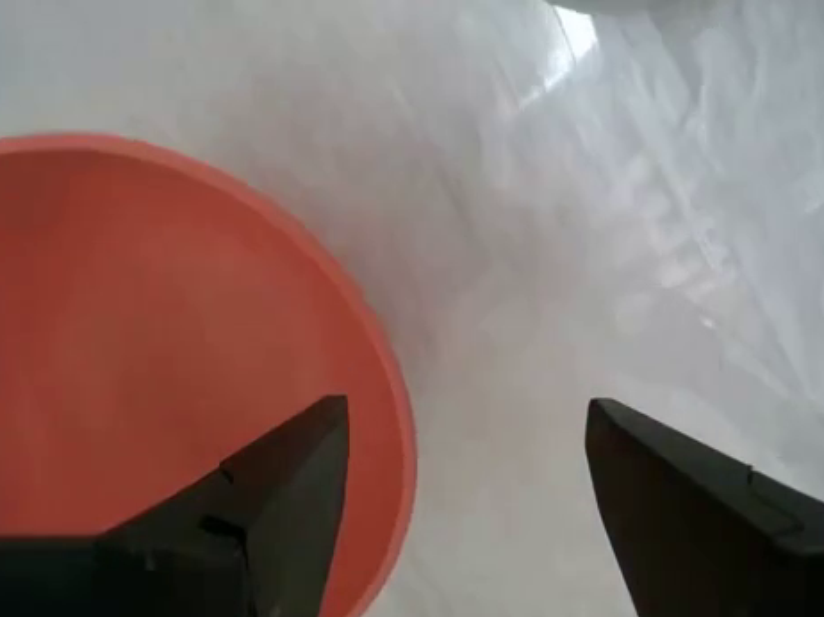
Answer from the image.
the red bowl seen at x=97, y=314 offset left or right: 12 cm left
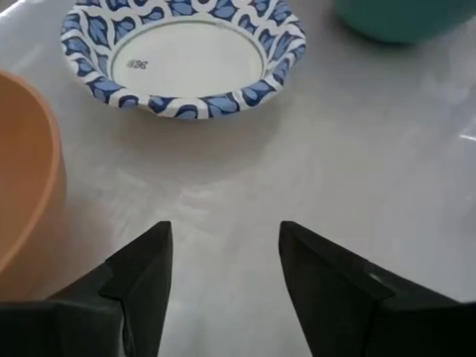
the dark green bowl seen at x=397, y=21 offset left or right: 16 cm right
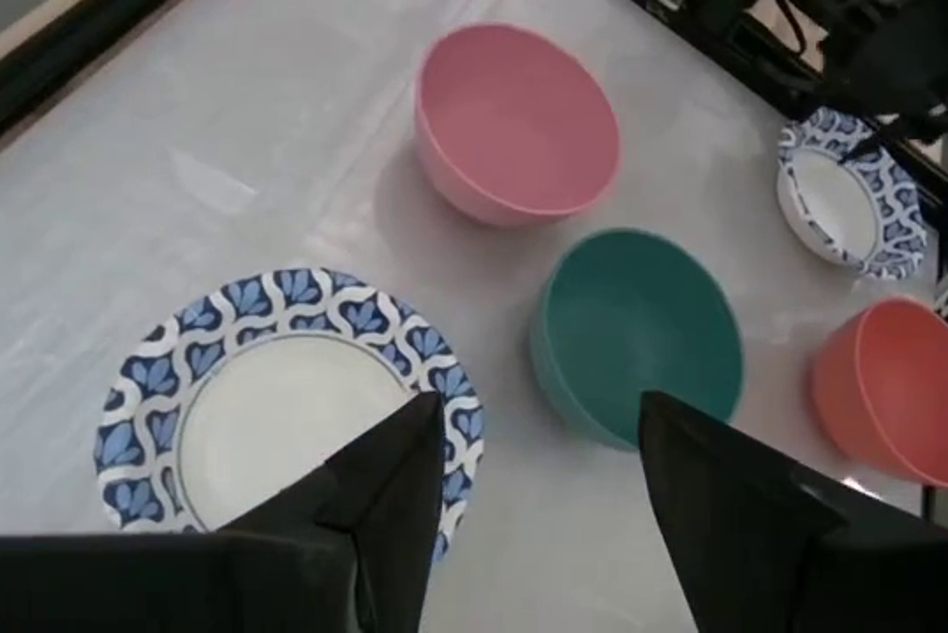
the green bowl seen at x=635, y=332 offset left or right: 10 cm right
